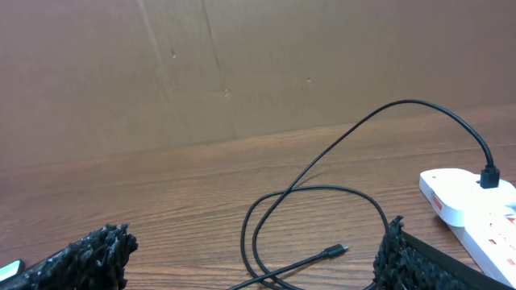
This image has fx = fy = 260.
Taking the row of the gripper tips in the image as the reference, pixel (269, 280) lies below it.
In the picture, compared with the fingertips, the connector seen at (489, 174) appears higher.
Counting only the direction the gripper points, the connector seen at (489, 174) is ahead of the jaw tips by 151mm.
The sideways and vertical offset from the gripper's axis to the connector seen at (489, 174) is 231mm to the right and 63mm down.
